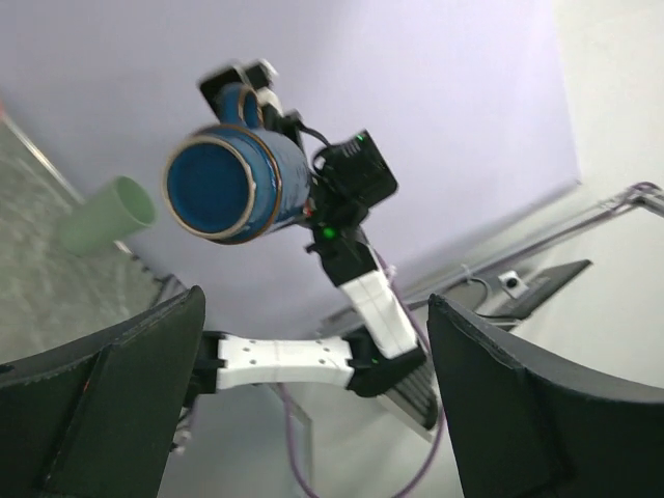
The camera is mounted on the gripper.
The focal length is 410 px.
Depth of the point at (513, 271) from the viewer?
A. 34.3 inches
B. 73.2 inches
A
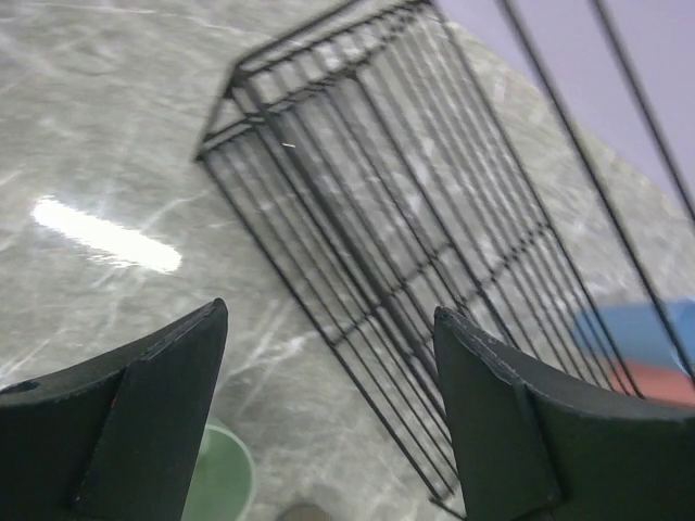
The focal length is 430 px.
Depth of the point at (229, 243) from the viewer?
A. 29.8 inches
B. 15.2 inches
B
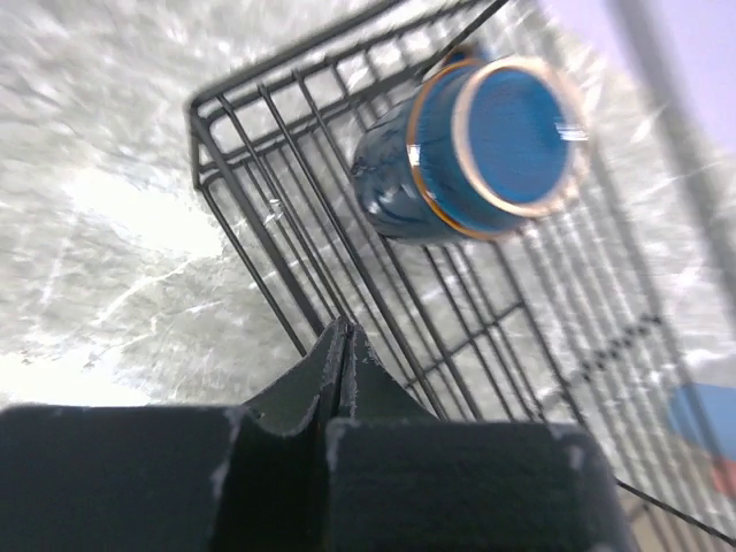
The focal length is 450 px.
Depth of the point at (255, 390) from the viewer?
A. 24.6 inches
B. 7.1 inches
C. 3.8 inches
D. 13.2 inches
D
